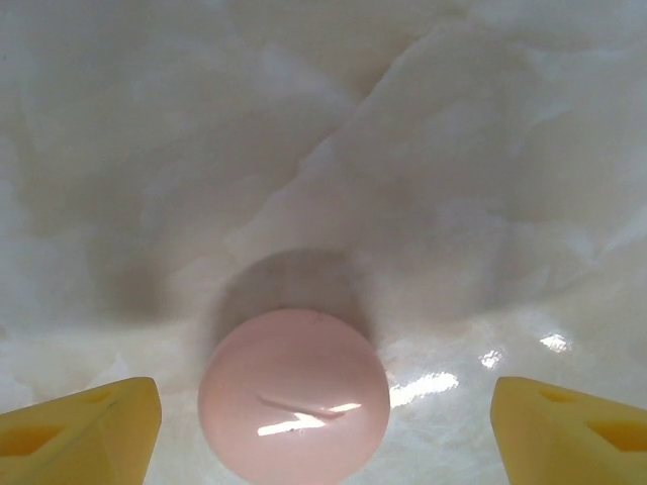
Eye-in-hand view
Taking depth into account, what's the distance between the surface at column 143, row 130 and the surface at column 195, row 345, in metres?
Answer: 0.059 metres
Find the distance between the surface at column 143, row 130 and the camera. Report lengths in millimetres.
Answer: 98 millimetres
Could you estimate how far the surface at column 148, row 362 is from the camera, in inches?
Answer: 4.4 inches
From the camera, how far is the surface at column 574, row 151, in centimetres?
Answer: 10.2 centimetres
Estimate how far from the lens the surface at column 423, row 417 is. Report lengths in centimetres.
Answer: 11.9 centimetres
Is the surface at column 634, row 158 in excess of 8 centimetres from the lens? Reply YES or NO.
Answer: YES
